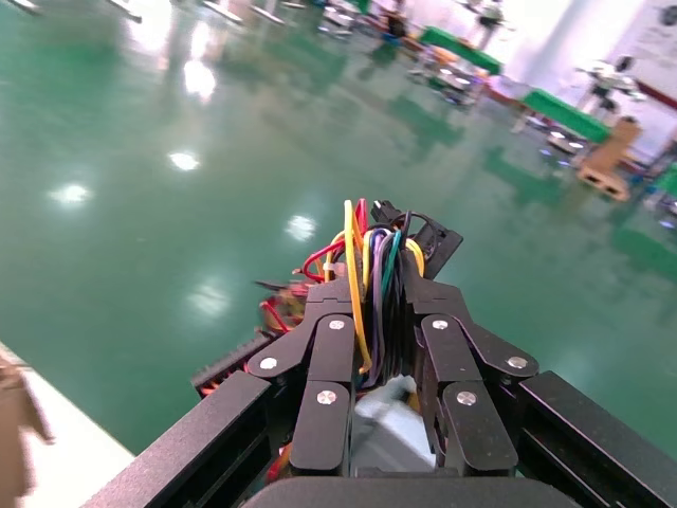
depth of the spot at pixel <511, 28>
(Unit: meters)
5.47 m
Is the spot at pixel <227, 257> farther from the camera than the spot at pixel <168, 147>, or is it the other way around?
the spot at pixel <168, 147>
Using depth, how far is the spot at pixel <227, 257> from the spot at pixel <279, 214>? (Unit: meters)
0.44 m
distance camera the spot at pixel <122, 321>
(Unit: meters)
1.43 m
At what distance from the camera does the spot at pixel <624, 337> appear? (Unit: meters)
2.46 m
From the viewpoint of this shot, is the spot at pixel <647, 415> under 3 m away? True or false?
true
